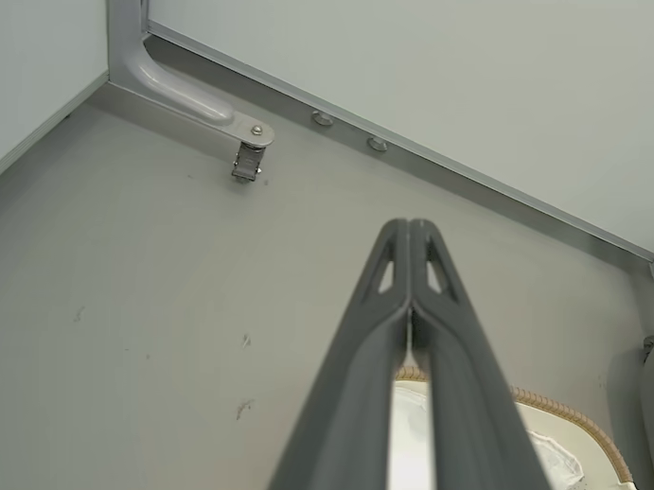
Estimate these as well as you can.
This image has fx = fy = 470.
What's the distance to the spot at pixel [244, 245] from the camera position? Estimated at 60.6 centimetres.
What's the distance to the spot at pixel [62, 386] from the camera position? Estimated at 46.8 centimetres.
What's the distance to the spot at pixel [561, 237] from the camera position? Estimated at 81.7 centimetres.
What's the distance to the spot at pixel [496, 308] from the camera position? Estimated at 67.3 centimetres.
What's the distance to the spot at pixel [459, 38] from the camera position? Estimated at 56.4 centimetres.
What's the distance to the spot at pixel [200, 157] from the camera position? Estimated at 65.9 centimetres.
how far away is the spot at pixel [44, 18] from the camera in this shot Somewhere near 42.6 centimetres.
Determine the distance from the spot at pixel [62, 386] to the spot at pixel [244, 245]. I get 23.5 centimetres.
